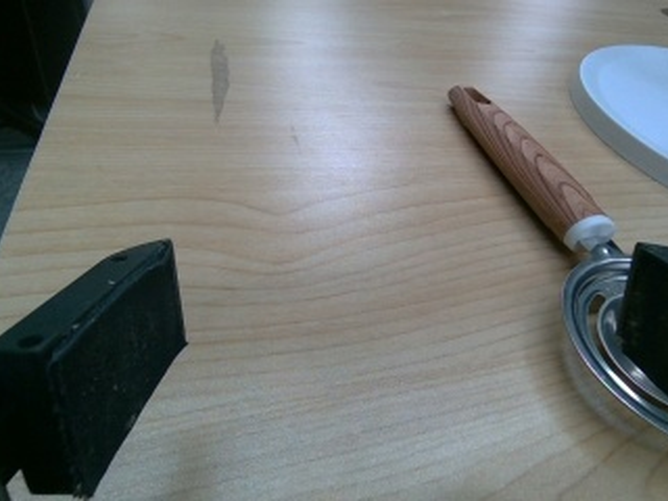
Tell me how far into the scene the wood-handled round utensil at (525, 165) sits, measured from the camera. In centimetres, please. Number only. 18.8
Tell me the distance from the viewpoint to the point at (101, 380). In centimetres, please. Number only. 6.6
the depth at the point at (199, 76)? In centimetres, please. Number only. 24.1
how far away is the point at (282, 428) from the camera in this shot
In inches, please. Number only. 4.6
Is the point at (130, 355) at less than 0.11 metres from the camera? yes
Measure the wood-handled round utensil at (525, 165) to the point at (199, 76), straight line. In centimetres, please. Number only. 17.0
